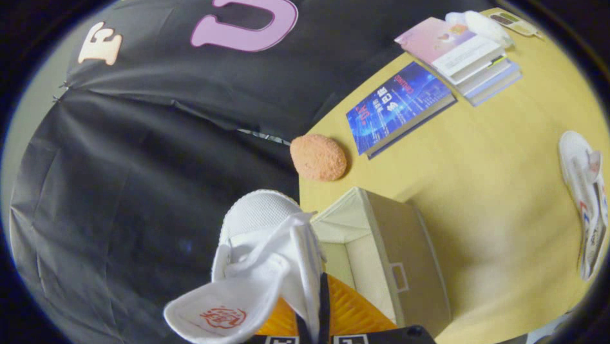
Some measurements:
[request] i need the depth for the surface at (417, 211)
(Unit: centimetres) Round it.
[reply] Close to 34 centimetres.
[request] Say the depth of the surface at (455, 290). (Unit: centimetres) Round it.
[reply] 22 centimetres, roughly.
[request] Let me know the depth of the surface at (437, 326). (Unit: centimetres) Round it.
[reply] It's 17 centimetres away.
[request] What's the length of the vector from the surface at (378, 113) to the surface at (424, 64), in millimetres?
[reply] Looks like 196 millimetres.
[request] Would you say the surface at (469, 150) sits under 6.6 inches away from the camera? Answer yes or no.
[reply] no
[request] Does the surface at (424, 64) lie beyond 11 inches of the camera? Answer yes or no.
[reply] yes
